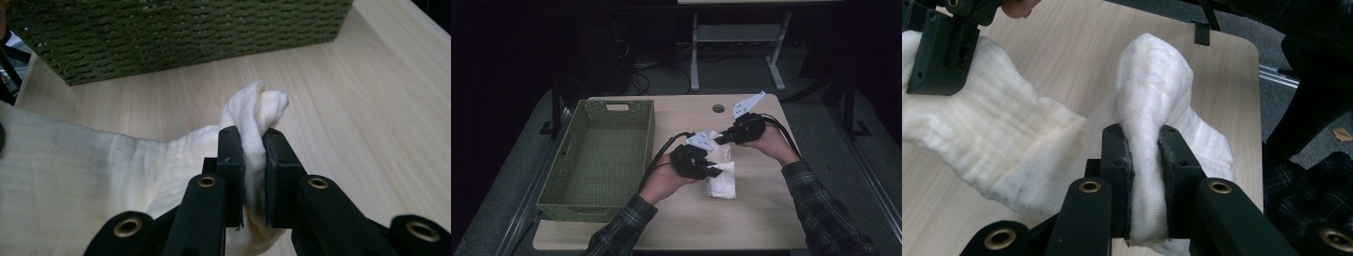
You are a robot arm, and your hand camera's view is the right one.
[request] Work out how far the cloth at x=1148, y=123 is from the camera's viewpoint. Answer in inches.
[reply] 4.0
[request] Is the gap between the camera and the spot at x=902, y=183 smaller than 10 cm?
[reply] No.
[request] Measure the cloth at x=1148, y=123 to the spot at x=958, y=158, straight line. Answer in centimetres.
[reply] 10.3
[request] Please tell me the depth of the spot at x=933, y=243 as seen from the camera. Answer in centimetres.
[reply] 20.3
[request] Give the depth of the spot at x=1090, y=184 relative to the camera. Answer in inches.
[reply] 2.9
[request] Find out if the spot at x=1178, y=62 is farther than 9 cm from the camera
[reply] Yes.
